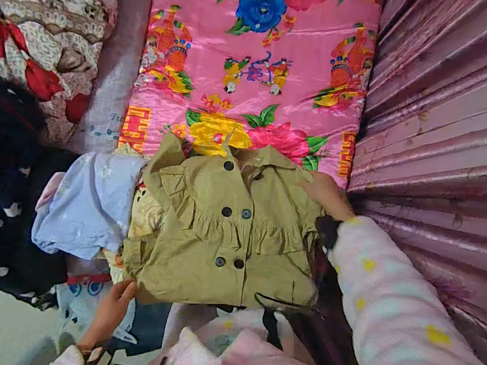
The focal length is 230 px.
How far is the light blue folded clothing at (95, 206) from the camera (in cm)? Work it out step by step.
Edges: (113, 152), (84, 259)
Real size ~ 31.8 cm
Size in the image = sqrt((113 - 84)**2 + (259 - 152)**2) = 111 px
Distance from the camera = focal length * real size / size in the image = 230 * 31.8 / 111 = 65.9 cm
